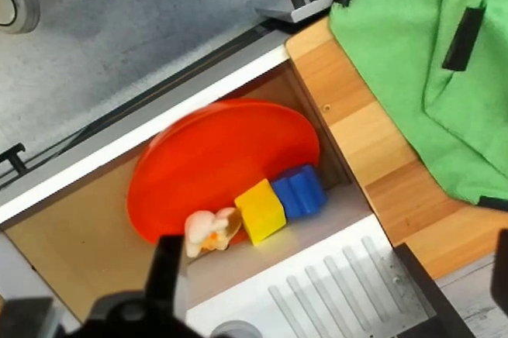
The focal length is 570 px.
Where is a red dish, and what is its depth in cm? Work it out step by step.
Location: (208, 157)
Endpoints: (126, 204), (301, 114)
Apparent size = sqrt((301 - 126)^2 + (204 - 114)^2) = 197 px
True size ≈ 17.2 cm
Distance = focal length * true size / apparent size = 570 * 17.2 / 197 = 49.8 cm
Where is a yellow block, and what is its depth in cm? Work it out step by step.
Location: (257, 212)
Endpoints: (249, 189), (272, 235)
Apparent size = sqrt((272 - 249)^2 + (235 - 189)^2) = 51 px
True size ≈ 5.0 cm
Distance = focal length * true size / apparent size = 570 * 5.0 / 51 = 55.9 cm
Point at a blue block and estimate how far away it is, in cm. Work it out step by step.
Location: (298, 191)
Endpoints: (289, 171), (312, 216)
Apparent size = sqrt((312 - 289)^2 + (216 - 171)^2) = 51 px
True size ≈ 4.9 cm
Distance = focal length * true size / apparent size = 570 * 4.9 / 51 = 54.8 cm
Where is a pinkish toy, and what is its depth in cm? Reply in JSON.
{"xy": [203, 232], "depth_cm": 53.6}
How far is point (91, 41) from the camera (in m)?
1.00
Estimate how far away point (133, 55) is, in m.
1.01
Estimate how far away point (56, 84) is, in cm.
102.6
